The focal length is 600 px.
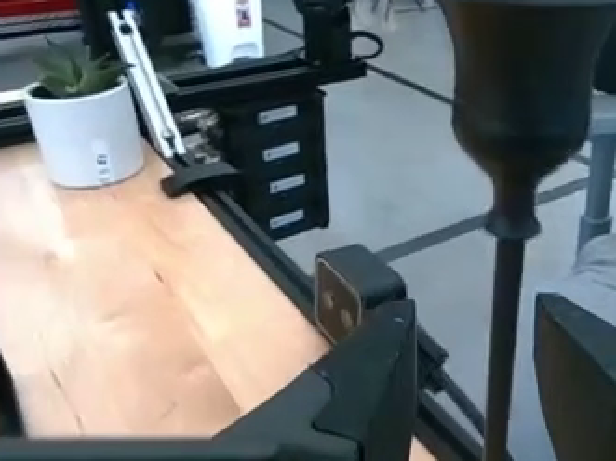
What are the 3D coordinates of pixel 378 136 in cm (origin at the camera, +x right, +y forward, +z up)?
(32.8, 273.5, 42.9)

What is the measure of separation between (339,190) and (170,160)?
1746 millimetres

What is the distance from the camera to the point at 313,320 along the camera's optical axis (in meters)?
0.346

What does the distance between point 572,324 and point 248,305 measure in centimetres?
29.6

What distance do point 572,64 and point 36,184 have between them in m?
0.524

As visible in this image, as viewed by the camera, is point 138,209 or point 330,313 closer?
point 330,313

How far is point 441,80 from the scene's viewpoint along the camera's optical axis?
343.6cm

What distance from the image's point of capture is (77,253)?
0.438 m

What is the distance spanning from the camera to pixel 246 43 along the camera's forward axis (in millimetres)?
3732

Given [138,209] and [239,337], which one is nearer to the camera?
[239,337]

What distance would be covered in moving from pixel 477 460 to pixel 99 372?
19.5 centimetres

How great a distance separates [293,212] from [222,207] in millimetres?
301

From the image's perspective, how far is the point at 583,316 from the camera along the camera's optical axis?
0.087 m

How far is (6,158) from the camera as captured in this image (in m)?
0.590

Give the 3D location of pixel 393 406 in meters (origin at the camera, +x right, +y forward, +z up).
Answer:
(0.011, 0.079, -0.023)

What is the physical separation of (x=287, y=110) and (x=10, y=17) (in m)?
3.765

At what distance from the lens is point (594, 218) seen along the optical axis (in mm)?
781

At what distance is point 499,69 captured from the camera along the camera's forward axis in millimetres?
85

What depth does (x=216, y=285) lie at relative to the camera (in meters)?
0.390

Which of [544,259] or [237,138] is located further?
[544,259]

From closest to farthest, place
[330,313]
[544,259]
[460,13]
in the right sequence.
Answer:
[460,13], [330,313], [544,259]

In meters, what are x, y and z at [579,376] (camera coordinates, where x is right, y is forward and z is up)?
(0.037, 0.077, -0.020)

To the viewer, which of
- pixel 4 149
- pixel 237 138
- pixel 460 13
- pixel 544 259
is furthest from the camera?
pixel 544 259
